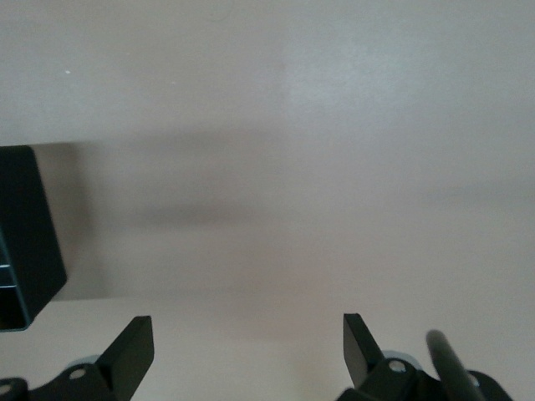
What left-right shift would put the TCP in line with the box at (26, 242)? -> Roughly 29.9 centimetres to the left for the box at (26, 242).
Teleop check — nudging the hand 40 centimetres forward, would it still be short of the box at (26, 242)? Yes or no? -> No
